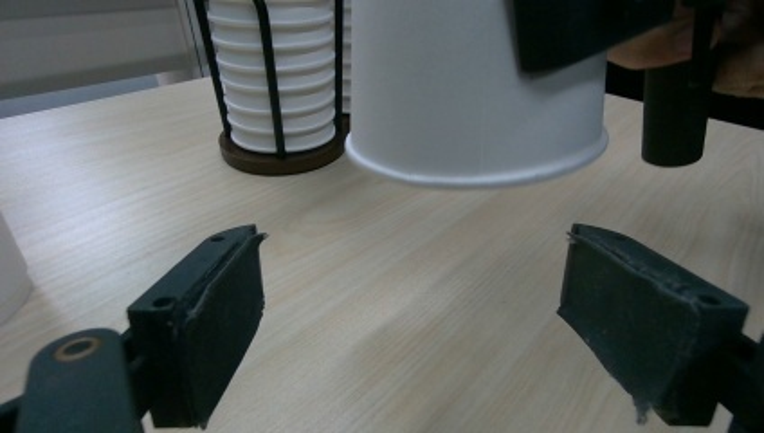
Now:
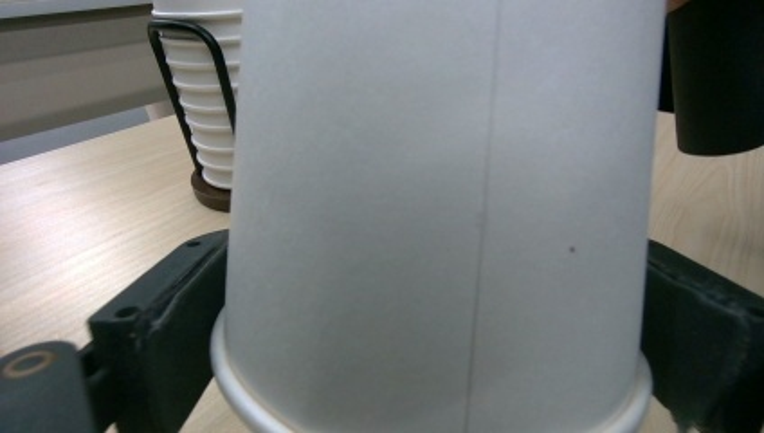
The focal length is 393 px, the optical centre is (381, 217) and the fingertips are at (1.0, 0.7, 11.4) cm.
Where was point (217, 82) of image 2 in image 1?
[259, 41]
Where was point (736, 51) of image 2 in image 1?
out of view
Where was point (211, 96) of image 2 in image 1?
[251, 55]
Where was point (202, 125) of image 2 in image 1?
[239, 85]
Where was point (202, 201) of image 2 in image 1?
[230, 162]
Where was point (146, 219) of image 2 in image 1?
[169, 177]
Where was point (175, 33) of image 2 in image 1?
out of view
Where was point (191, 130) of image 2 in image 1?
[224, 91]
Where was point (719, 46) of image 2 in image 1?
out of view
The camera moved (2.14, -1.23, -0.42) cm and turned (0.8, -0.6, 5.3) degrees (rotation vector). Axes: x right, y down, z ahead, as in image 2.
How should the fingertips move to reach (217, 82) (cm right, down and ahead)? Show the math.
Match in image 1: (259, 41)
Lens distortion: small
Without the rotation = (259, 41) rotated by (-0.8, 0.6, -5.3) degrees = (249, 60)
Disparity in x = 249 - 217 = 32 px
Pixels from centre = 249 - 381 = -132 px
Depth = (focal length * move right - pixels from centre * move ahead) / disparity = (393 * 2.14 - (-132) * (-0.42)) / 32 = (841.02 - 55.44) / 32 = 785.58 / 32 = 24.5 cm
Right of the camera = (x - centre x) * depth / focal length = (217 - 381) * 24.5 / 393 = -10.2 cm
Down from the camera = (y - centre y) * depth / focal length = (82 - 217) * 24.5 / 393 = -8.4 cm
From the fingertips = (right, down, depth) - fingertips = (-10.2, -8.4, 24.5) - (1.0, 0.7, 11.4) = (-11.2, -9.1, 13.1) cm
Between the fingers? no
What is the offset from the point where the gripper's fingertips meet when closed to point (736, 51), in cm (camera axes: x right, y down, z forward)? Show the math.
Match in image 1: out of view, so can't triangulate
Depth ≈ 14.6 cm
Right of the camera = (x - centre x) * depth / focal length = (736 - 381) * 14.6 / 393 = 13.2 cm
Down from the camera = (y - centre y) * depth / focal length = (51 - 217) * 14.6 / 393 = -6.2 cm
From the fingertips = (right, down, depth) - fingertips = (13.2, -6.2, 14.6) - (1.0, 0.7, 11.4) = (12.2, -6.9, 3.2) cm
Between the fingers? no
